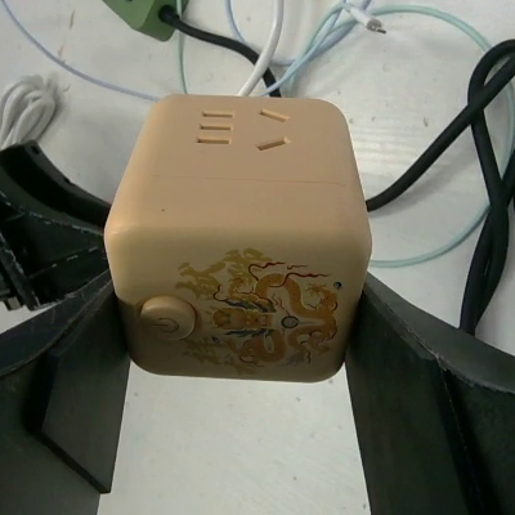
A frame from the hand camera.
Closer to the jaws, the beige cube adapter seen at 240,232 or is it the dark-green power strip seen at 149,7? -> The beige cube adapter
